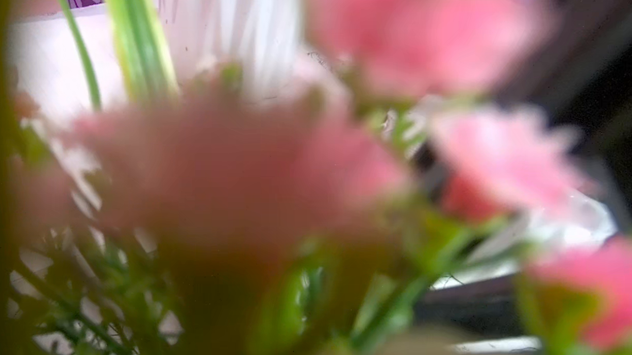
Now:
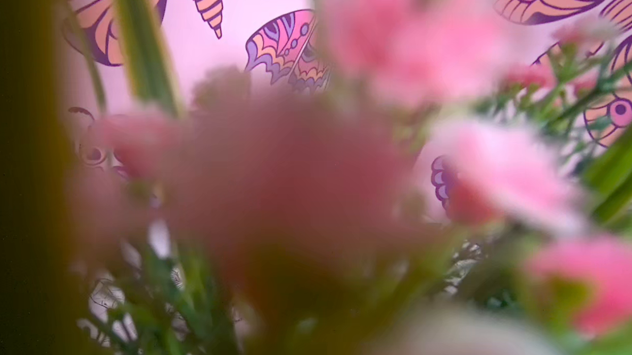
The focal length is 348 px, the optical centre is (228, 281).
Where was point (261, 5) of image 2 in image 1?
out of view
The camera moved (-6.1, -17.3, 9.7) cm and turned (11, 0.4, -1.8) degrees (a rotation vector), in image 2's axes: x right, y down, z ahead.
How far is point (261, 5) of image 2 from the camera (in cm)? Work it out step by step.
In image 1: out of view, so can't triangulate
Estimated depth ≈ 36.7 cm
